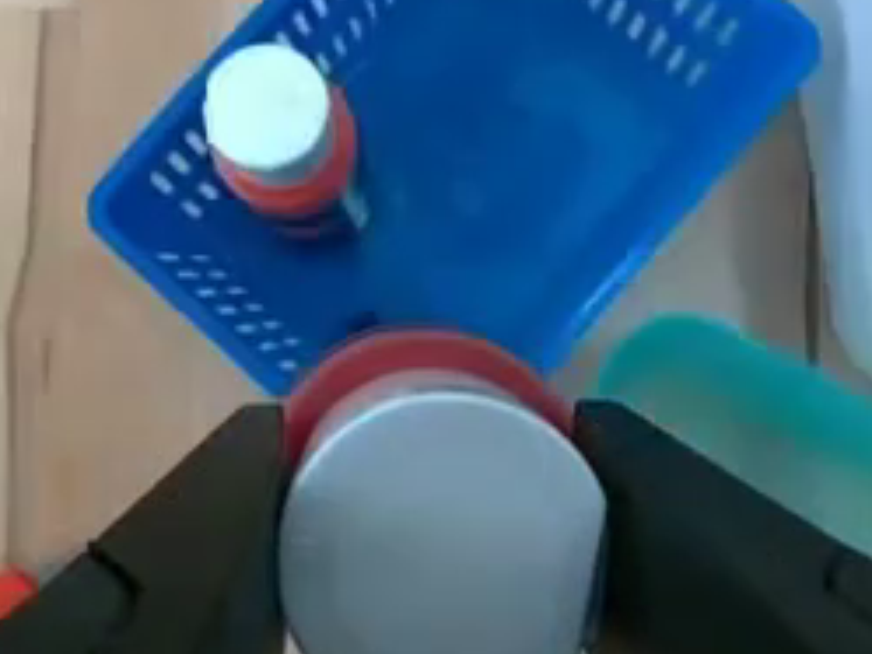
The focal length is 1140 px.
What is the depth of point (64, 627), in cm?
6.3
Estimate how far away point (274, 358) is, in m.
0.28
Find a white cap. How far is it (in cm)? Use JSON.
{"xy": [267, 103], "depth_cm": 23.5}
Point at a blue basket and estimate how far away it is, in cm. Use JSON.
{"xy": [565, 61], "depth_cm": 33.1}
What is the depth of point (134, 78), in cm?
34.7
